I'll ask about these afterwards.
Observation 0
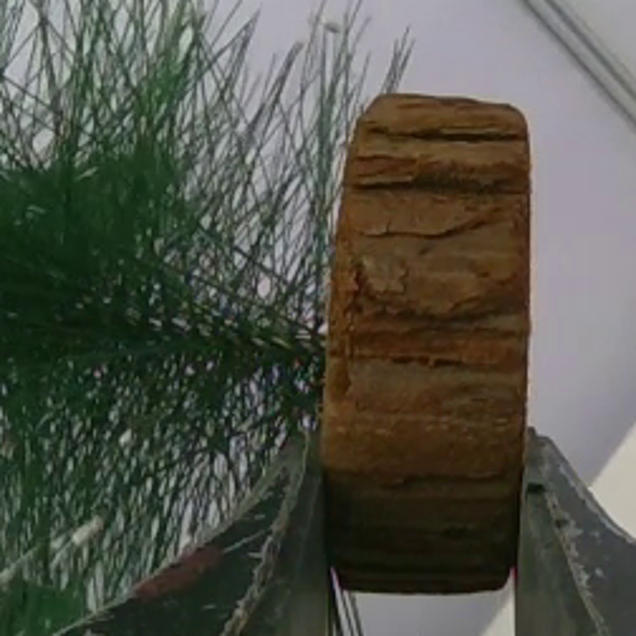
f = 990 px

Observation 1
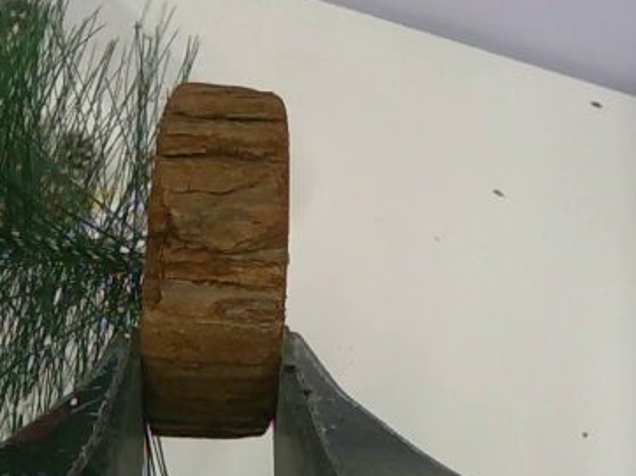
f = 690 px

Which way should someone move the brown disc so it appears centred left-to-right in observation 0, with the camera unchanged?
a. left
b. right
a

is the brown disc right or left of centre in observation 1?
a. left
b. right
a

